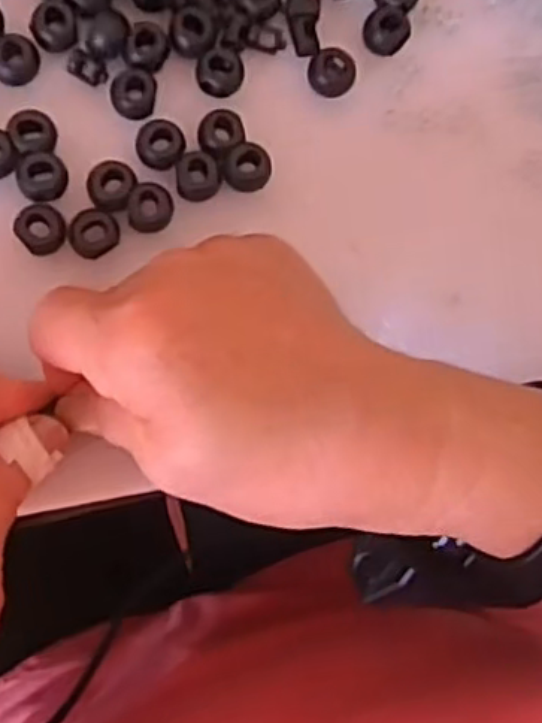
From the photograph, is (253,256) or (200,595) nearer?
(253,256)

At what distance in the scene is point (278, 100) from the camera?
1.137 feet

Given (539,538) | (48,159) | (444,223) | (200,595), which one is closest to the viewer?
(539,538)

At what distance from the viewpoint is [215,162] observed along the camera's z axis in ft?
1.08

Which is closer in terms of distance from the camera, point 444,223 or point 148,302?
point 148,302

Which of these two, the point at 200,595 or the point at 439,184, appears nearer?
the point at 439,184

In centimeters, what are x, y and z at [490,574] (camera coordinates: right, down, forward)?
(6.8, 6.6, 28.4)

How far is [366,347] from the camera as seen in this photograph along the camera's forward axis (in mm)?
268

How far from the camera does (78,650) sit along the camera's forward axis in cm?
50.2

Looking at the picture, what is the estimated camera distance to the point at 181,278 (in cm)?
25.1

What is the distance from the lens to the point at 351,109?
0.35 meters

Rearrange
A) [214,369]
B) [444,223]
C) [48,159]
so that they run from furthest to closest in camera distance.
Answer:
1. [444,223]
2. [48,159]
3. [214,369]

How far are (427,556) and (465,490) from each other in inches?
2.02

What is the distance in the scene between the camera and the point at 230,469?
0.24 metres

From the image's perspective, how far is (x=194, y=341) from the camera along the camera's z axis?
24.1 centimetres

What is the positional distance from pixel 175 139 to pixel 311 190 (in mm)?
55

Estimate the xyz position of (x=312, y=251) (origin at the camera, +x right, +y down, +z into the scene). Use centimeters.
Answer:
(1.6, -4.1, 34.6)

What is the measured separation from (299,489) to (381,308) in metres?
0.12

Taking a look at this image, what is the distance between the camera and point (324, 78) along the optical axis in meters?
0.34

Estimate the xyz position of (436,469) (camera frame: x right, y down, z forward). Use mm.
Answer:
(45, 29, 250)

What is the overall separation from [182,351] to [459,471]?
3.23 inches

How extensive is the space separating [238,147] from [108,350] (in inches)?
4.64
